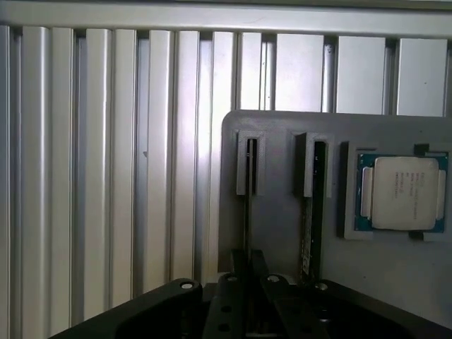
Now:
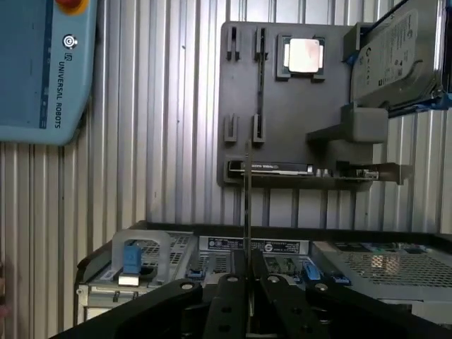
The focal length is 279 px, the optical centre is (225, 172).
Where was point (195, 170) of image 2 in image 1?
out of view
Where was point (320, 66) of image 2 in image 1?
[440, 215]
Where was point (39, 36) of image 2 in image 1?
out of view
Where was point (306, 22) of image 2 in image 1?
[400, 109]
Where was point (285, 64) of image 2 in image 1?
[363, 212]
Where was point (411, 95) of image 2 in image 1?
out of view
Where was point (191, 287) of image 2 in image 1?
on the gripper
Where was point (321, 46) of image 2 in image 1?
[442, 172]
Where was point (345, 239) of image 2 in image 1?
out of view
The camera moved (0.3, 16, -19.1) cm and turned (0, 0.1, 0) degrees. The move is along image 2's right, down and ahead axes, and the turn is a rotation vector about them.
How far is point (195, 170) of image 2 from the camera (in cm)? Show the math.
In image 1: out of view, so can't triangulate
Depth ≈ 37.5 cm
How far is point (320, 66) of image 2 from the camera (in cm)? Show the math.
In image 1: (440, 215)
Lens distortion: small
Without the rotation = (440, 215) rotated by (0, -0.1, 0) degrees = (439, 215)
Parallax in y = 215 - 66 = 149 px
Pixels from centre = 215 - 172 = 43 px
Depth = (focal length × move down - pixels from centre × move ahead) / parallax = (279 × 16 - 43 × (-19.1)) / 149 = (4464 - (-821.3)) / 149 = 5285.3 / 149 = 35.5 cm
